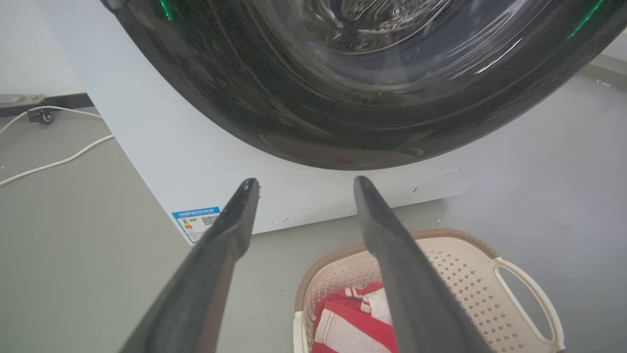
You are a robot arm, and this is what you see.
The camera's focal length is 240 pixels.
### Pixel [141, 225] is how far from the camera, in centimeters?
50.5 cm

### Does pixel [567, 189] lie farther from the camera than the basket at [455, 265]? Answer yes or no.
Yes

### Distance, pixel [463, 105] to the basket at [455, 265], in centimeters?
25.2 cm

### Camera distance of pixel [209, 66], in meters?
0.195 m

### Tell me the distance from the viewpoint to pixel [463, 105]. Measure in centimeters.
30.1 cm

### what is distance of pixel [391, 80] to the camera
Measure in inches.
11.4 in

